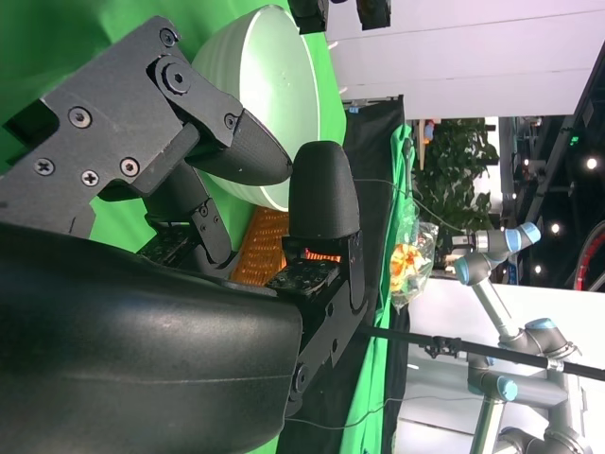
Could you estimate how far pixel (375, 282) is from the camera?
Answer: 99.5 centimetres
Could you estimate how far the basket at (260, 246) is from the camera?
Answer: 45.7 centimetres
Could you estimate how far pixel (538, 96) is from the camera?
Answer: 232.5 centimetres
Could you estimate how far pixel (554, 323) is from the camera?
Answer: 150.6 centimetres
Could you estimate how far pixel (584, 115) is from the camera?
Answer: 459.8 centimetres
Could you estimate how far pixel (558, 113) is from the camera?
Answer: 241.2 centimetres
